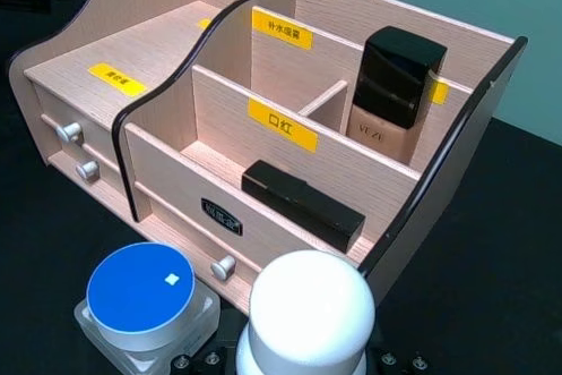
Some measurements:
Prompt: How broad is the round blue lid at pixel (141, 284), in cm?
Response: 5.3

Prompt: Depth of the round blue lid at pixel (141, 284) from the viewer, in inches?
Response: 8.9

